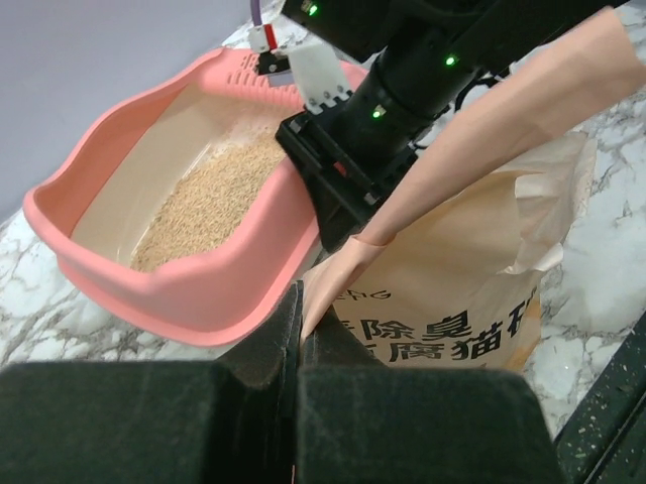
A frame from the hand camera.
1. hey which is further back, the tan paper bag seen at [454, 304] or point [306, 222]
point [306, 222]
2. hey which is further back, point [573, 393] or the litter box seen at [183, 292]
point [573, 393]
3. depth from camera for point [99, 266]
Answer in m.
approximately 0.321 metres
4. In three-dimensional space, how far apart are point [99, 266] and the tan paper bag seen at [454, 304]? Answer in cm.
approximately 28.9 centimetres
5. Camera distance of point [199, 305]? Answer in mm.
approximately 305 millimetres
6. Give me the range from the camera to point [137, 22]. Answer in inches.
approximately 22.8 inches
